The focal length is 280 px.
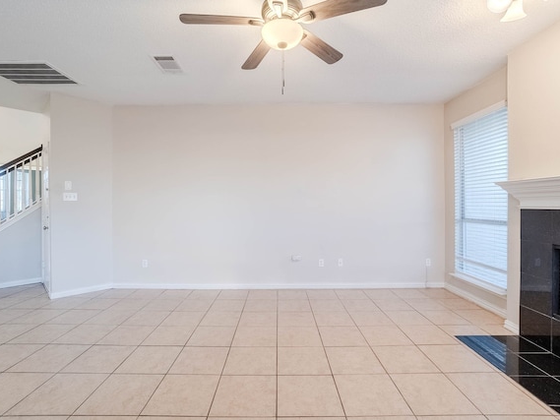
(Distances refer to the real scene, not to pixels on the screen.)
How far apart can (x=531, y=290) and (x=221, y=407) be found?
2.84 m

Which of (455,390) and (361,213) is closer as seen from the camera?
(455,390)

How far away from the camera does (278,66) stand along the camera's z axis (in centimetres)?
307

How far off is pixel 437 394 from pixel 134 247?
4.16 m

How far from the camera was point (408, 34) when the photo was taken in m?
2.50

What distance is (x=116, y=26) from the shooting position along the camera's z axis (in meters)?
2.43

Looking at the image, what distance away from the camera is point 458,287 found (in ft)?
12.8

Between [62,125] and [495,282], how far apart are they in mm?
5838

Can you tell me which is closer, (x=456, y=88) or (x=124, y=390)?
(x=124, y=390)

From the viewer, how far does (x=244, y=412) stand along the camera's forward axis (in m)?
1.73

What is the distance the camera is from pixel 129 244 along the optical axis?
14.3ft

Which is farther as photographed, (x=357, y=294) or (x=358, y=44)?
(x=357, y=294)

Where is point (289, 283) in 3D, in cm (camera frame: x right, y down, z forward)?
(15, 112, 429)

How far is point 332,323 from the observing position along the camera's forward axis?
119 inches

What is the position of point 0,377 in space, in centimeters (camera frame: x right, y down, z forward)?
(-205, 123, 213)

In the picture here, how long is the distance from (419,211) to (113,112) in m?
4.85

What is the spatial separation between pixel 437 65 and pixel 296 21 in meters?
1.99

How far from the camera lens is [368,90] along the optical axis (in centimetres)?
375

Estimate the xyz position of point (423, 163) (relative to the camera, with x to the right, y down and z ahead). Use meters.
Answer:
(2.16, -0.69, 4.21)

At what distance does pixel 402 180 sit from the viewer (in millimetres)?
4228

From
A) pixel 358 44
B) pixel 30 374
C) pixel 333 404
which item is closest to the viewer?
pixel 333 404

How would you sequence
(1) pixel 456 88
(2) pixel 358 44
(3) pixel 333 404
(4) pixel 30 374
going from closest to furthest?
1. (3) pixel 333 404
2. (4) pixel 30 374
3. (2) pixel 358 44
4. (1) pixel 456 88

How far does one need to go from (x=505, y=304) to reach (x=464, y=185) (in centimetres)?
156
